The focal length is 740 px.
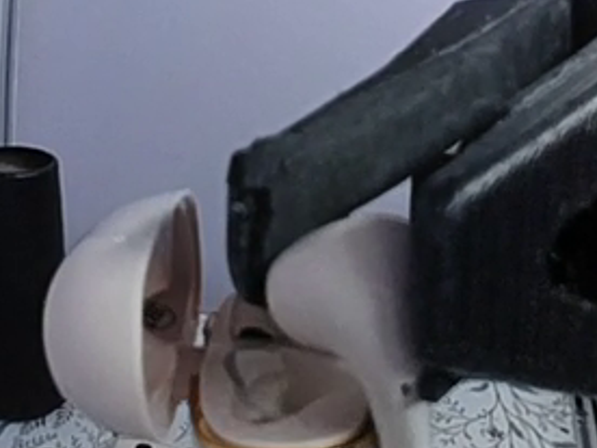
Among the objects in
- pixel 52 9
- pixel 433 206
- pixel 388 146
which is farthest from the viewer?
pixel 52 9

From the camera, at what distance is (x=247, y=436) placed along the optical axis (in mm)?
75

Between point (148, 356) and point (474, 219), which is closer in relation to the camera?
point (474, 219)

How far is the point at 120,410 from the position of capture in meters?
0.078

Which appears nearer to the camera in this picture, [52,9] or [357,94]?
[357,94]

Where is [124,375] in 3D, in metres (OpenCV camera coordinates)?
(-0.018, 0.016, 0.075)

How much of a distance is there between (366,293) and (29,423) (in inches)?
22.65

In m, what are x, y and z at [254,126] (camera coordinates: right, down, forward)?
(-0.047, -0.102, 0.770)

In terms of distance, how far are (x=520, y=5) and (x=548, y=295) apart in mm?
61

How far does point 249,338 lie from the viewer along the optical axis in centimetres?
8.8

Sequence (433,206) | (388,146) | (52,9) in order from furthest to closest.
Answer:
(52,9) > (388,146) > (433,206)

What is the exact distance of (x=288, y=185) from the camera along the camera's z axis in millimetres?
72

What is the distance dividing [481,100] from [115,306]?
0.052m

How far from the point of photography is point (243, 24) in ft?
2.425

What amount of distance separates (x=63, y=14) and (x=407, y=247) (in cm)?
81.1

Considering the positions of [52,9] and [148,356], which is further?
[52,9]

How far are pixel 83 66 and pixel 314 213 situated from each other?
2.583ft

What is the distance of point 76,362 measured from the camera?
76 millimetres

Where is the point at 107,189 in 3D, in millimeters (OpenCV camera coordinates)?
(-223, -38, 842)

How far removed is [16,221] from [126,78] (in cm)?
32.2

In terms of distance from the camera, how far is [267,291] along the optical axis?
7.3 cm

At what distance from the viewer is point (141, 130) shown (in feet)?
2.646

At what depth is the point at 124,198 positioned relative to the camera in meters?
0.839
